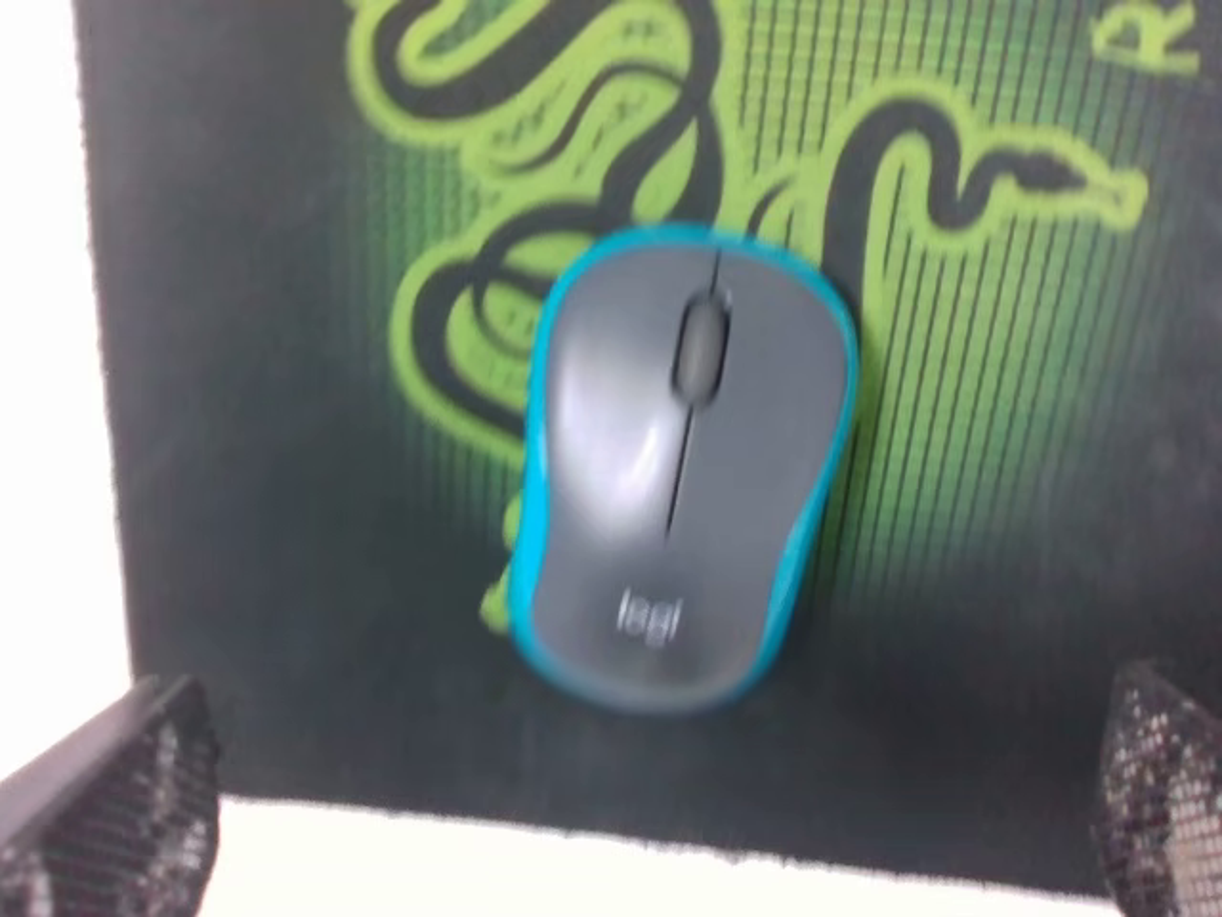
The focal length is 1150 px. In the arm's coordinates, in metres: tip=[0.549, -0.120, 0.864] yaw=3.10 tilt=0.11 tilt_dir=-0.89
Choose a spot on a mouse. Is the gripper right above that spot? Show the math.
Mouse: pixel (694, 381)
Spot straight below the gripper: (666, 497)
Error right in the picture ≈ 0.005 m
Error up in the picture ≈ 0.019 m
Picture right, in the arm's axes = (cos(yaw), sin(yaw)) = (cos(3.10), sin(3.10)) = (-0.999, 0.042)
Picture up, in the arm's axes = (-sin(yaw), cos(yaw)) = (-0.042, -0.999)
Move = error right · picture right + error up · picture up = 0.005 · (-0.999, 0.042) + 0.019 · (-0.042, -0.999) = (-0.006, -0.019) m
New position = tip + move = (0.549, -0.120) + (-0.006, -0.019) = (0.543, -0.139) m
Length of the move = √((-0.006)² + (-0.019)²) = 0.01992 m
Lined up (within 0.02 m)? 0.01992 < 0.02, so yes
